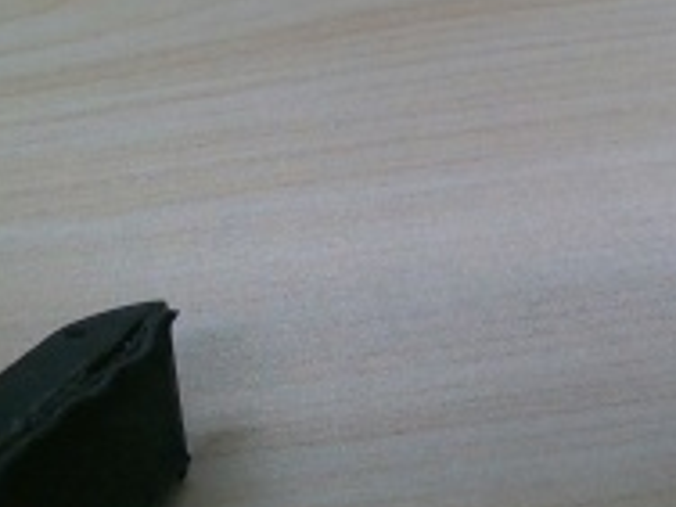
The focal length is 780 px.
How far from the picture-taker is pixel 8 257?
0.124 meters

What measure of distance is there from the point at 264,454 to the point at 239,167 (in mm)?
47

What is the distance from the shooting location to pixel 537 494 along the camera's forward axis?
0.094 metres

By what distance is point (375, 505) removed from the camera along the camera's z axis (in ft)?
0.318

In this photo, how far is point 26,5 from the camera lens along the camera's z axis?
0.498ft

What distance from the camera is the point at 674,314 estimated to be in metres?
0.103

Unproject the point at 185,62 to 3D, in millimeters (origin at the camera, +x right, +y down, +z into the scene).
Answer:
(-25, -32, 139)

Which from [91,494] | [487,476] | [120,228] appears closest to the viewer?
[91,494]

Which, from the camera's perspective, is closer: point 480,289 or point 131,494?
point 131,494

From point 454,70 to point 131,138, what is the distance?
0.176 feet

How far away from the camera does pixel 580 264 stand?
10.9 cm

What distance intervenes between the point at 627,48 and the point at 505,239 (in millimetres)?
43

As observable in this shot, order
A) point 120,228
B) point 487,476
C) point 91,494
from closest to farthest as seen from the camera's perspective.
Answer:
point 91,494 → point 487,476 → point 120,228

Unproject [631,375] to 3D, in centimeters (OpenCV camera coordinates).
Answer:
(3.9, 1.6, 10.0)

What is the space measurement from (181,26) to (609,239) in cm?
8.3

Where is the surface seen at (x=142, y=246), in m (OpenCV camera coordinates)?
(-0.028, -0.001, 0.122)

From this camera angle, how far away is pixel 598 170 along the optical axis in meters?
0.117

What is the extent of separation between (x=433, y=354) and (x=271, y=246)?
30mm

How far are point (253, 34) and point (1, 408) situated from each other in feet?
0.290

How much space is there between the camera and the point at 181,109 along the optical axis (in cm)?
13.4

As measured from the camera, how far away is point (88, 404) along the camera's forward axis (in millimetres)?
73

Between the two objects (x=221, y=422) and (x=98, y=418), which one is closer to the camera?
(x=98, y=418)

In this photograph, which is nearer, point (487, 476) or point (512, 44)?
point (487, 476)
